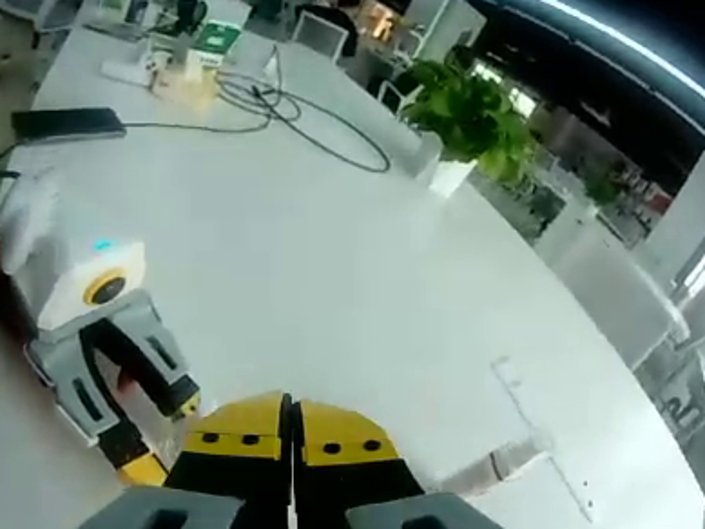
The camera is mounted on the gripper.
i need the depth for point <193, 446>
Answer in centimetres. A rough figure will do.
Roughly 7 centimetres.

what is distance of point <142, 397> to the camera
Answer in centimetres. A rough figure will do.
Approximately 24 centimetres.

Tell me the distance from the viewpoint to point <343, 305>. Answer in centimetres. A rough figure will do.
Estimated at 44 centimetres.

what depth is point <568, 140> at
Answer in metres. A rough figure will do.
The depth is 4.29 metres.

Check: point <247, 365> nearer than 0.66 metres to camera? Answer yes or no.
Yes.

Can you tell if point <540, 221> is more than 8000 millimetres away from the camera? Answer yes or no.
No.

